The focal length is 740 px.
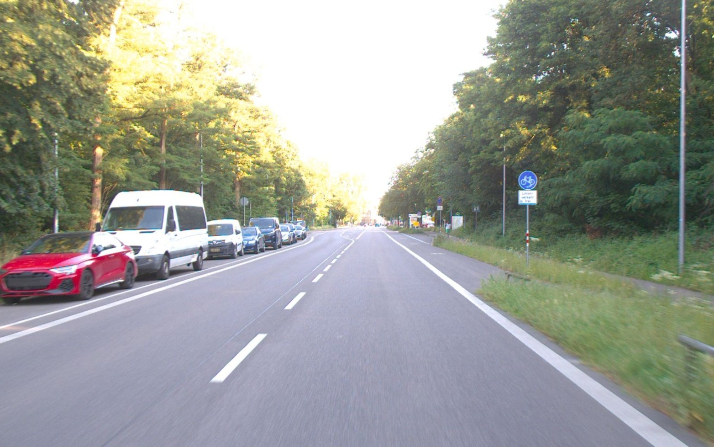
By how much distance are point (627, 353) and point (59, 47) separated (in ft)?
66.7

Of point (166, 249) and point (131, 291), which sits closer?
point (131, 291)

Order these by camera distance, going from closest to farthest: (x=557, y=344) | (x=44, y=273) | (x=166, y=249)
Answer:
1. (x=557, y=344)
2. (x=44, y=273)
3. (x=166, y=249)

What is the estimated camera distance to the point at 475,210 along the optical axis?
231 ft

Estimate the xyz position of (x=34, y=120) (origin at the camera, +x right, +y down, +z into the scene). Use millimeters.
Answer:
(-9761, -2985, 22839)

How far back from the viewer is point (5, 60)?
21.4 m

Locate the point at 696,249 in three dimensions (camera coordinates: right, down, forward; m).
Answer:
(11.13, 0.80, 23.66)

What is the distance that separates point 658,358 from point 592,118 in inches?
1111

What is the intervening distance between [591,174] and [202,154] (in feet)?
96.9

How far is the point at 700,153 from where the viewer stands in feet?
96.2

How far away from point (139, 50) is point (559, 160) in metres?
26.1

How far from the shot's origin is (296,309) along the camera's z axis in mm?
12392

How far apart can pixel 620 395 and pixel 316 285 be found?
429 inches

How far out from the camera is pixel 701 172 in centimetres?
2760

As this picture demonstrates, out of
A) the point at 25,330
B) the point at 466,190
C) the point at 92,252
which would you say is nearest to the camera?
the point at 25,330

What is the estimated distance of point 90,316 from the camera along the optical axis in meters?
12.3

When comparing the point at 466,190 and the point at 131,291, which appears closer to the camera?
the point at 131,291

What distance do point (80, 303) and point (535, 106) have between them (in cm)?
3439

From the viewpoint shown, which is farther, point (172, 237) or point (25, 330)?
point (172, 237)

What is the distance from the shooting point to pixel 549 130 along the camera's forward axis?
40.0m

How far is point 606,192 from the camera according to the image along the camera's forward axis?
3347 cm

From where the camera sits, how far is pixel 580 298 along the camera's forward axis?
432 inches

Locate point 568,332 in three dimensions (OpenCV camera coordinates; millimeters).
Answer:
(2719, 1344, 9389)
